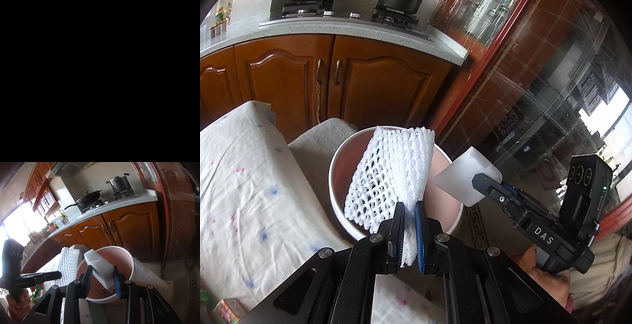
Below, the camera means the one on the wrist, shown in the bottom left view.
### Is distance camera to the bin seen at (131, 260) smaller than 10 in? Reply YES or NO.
YES

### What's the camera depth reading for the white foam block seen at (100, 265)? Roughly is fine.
4 in

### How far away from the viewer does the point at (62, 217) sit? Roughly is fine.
56 in

